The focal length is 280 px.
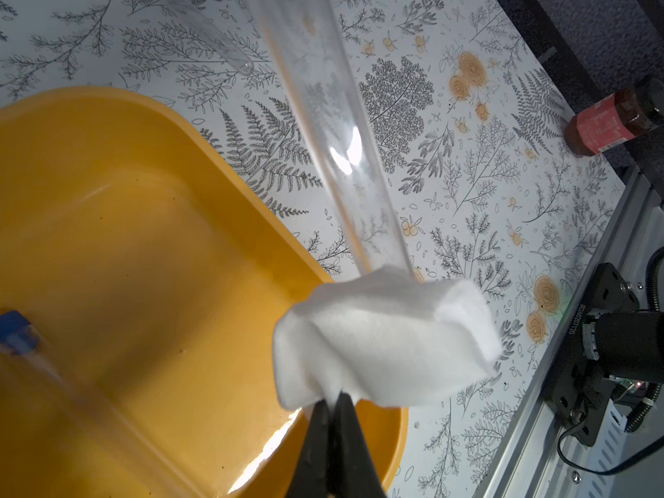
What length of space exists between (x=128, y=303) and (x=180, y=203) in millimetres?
68

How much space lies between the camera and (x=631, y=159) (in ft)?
1.47

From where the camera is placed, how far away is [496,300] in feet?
0.93

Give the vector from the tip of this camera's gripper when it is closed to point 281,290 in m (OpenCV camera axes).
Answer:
(-0.035, -0.022, 0.107)

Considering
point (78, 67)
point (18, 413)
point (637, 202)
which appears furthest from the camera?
point (637, 202)

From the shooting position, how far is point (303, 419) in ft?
0.64

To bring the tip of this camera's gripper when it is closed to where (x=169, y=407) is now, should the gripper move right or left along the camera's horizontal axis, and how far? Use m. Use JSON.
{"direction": "left", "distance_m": 0.098}

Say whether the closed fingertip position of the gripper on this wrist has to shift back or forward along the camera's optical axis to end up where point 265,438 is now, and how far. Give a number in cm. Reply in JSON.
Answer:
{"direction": "forward", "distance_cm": 8.9}

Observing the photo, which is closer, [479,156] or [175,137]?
[175,137]

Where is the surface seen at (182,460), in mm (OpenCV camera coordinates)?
(-89, 118, 166)

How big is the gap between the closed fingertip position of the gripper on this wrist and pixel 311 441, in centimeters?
2.3

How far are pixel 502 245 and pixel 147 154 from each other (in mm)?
331

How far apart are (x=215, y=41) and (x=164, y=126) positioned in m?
0.13

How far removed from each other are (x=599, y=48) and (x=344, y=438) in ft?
1.95

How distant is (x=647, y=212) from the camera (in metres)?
0.43

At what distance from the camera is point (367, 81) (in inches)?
11.14

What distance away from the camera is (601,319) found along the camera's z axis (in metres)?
0.30

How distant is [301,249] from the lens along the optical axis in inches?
6.01

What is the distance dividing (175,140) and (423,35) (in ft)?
1.03

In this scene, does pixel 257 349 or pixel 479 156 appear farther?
pixel 479 156

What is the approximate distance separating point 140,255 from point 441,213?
258 mm

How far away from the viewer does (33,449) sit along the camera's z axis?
143 mm

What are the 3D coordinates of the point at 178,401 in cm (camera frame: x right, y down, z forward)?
(-9.4, 8.8, 17.1)

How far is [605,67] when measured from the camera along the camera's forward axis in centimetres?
40.9

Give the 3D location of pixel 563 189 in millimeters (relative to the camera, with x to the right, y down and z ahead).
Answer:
(300, -73, 364)

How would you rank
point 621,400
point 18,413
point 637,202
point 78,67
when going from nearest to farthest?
point 18,413 < point 78,67 < point 621,400 < point 637,202
